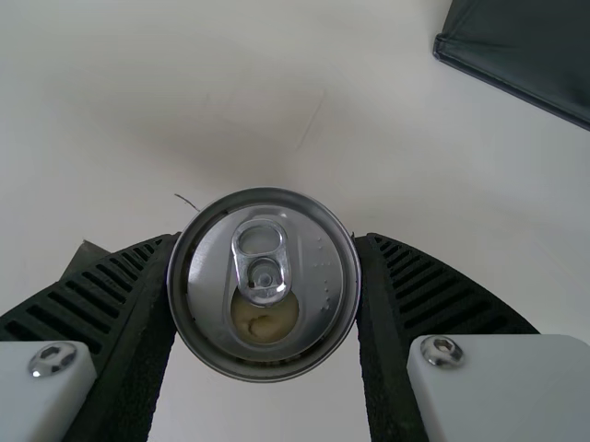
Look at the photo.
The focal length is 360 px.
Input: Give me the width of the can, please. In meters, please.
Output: 0.051
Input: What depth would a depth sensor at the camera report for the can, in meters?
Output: 0.095
